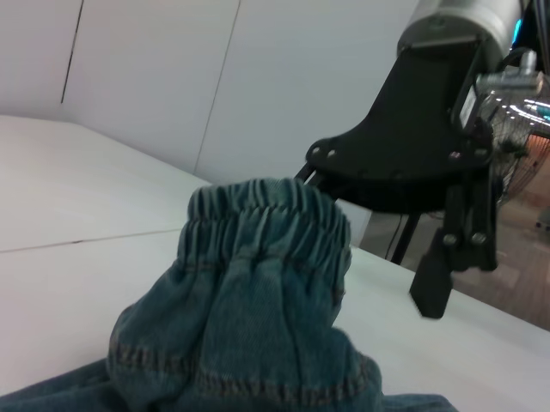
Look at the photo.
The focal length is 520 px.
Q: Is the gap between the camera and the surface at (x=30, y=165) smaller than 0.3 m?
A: no
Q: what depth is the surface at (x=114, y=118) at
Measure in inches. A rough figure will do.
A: 47
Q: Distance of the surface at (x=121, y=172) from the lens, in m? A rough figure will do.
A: 0.94
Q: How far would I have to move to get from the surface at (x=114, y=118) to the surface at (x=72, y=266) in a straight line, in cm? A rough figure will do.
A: 76
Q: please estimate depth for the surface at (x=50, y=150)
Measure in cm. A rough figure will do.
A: 94
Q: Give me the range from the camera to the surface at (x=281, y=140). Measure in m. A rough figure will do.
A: 1.02
